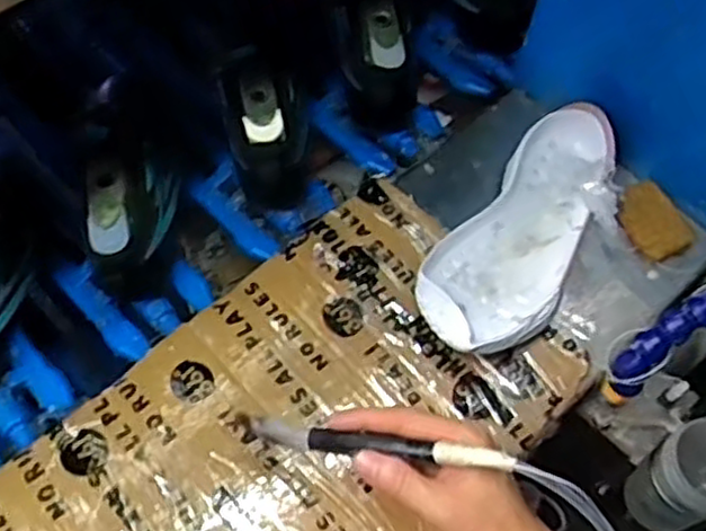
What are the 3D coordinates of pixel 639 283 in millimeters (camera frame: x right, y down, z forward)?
(232, 15, 657)

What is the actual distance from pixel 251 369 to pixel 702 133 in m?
0.400

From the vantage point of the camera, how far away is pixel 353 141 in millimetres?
768

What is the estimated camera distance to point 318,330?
613mm

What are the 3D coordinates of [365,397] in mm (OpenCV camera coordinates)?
(9, 96, 587)

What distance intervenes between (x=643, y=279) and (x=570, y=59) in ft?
0.652

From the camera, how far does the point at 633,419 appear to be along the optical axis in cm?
66.6

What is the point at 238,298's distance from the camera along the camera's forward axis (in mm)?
623

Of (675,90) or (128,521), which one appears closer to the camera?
(128,521)

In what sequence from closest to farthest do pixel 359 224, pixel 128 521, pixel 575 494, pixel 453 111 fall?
1. pixel 575 494
2. pixel 128 521
3. pixel 359 224
4. pixel 453 111

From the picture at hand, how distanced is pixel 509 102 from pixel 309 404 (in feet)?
1.144

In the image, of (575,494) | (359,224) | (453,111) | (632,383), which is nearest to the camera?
(575,494)

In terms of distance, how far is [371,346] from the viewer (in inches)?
24.08

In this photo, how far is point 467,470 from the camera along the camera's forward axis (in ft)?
1.570

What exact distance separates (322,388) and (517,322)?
0.152 m

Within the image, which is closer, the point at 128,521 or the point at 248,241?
the point at 128,521

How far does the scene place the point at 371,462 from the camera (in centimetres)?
48.4

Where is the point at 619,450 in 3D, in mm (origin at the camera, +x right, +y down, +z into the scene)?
(217, 150, 655)

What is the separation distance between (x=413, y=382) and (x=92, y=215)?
268 mm

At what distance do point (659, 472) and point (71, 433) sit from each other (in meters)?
0.460

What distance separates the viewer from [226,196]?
0.730 metres

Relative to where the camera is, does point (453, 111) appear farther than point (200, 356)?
Yes

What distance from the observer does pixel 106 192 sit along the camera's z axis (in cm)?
60.5
